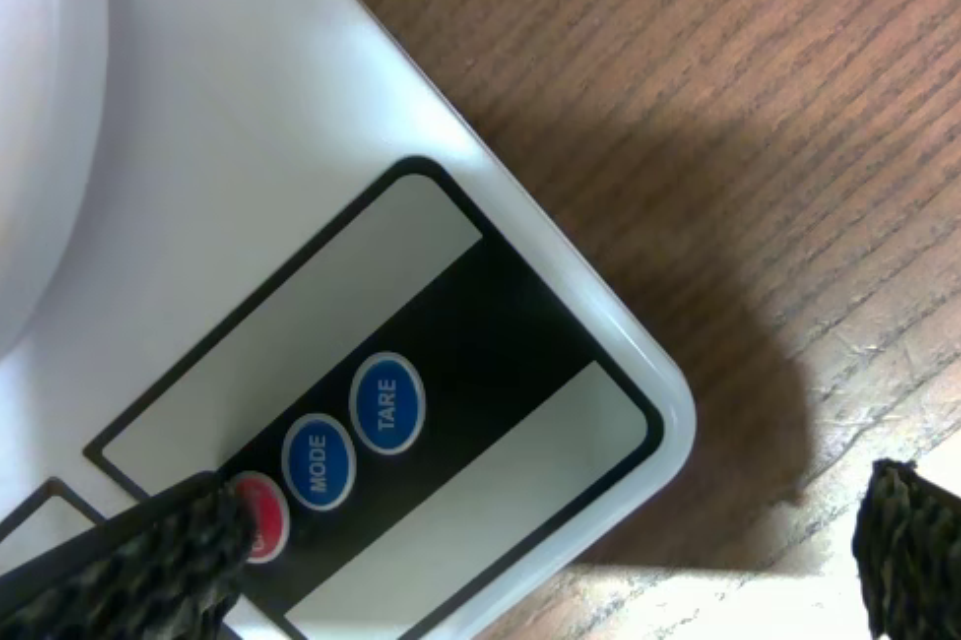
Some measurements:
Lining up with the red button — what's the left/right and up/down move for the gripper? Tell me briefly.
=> About 43 mm left and 1 mm down.
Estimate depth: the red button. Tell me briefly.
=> About 94 mm from the camera.
